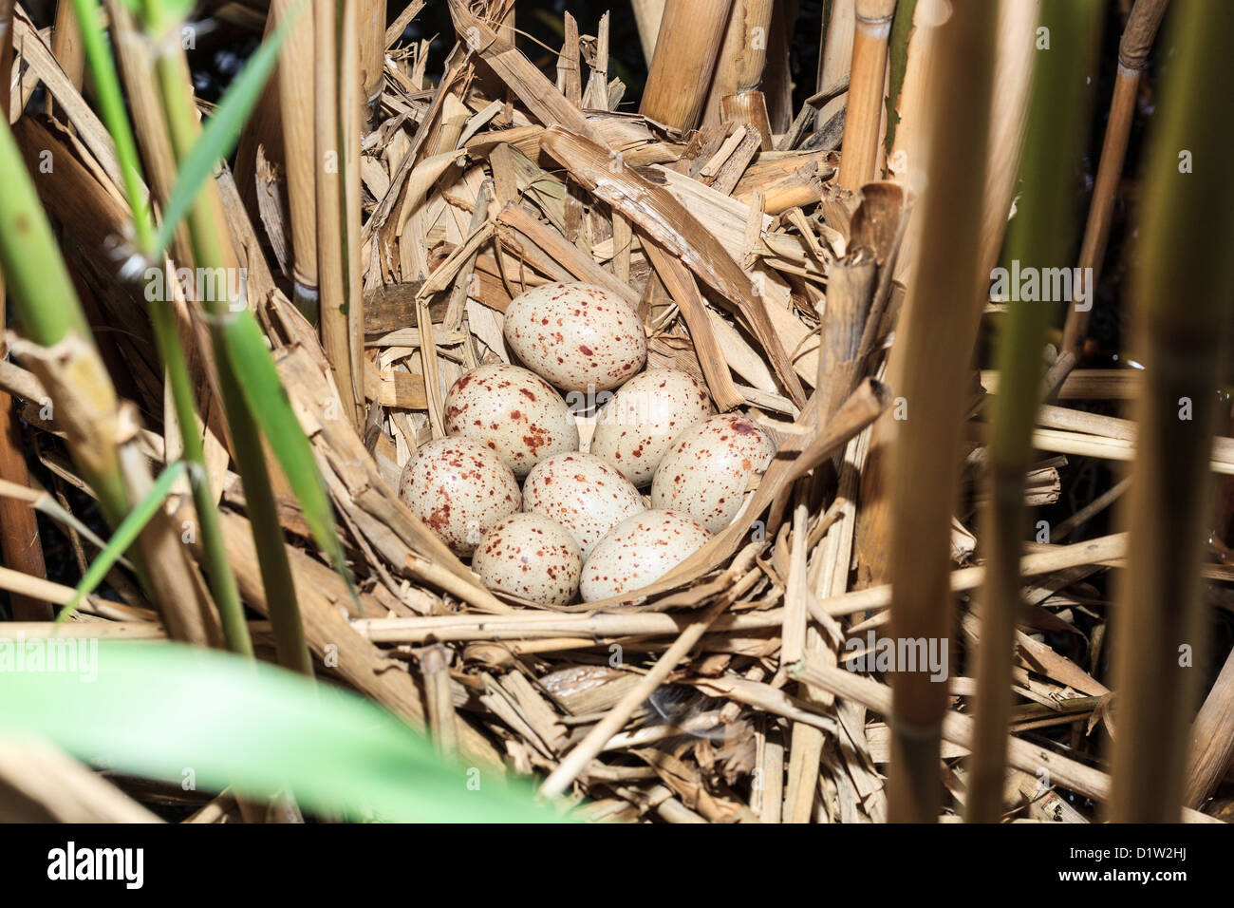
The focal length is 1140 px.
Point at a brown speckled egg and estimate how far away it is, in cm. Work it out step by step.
Location: (576, 335)
Endpoints: (506, 314), (645, 356)
Size in pixels = √((645 - 506)² + (356 - 314)²) = 145 px
Physical size ≈ 4.4 cm
Distance = focal length × physical size / size in pixels = 1140 × 4.4 / 145 = 34.6 cm
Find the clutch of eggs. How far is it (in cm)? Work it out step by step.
Location: (567, 482)
Endpoints: (400, 482), (759, 430)
Size in pixels = √((759 - 400)² + (482 - 430)²) = 363 px
Physical size ≈ 10.3 cm
Distance = focal length × physical size / size in pixels = 1140 × 10.3 / 363 = 32.3 cm
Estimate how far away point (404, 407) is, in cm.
34.7
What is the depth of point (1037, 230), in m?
0.115
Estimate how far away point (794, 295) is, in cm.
33.4
